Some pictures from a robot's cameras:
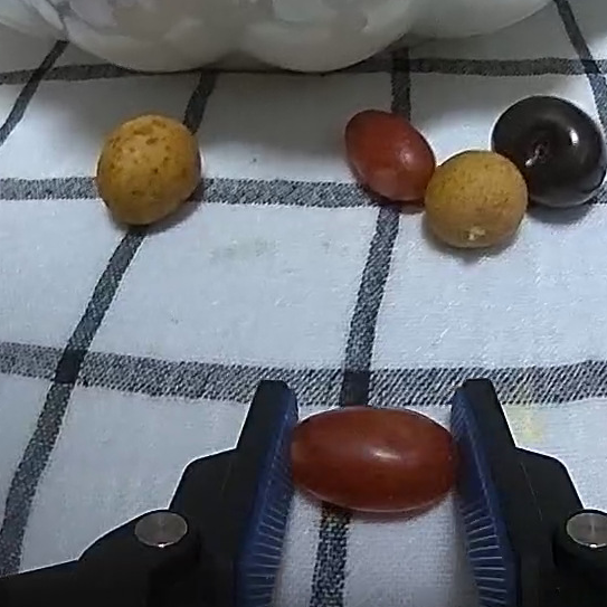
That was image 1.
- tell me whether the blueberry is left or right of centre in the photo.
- Right
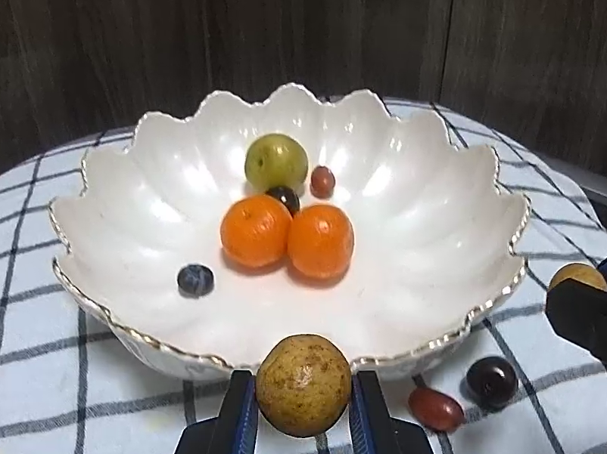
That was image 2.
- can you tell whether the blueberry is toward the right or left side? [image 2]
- Left
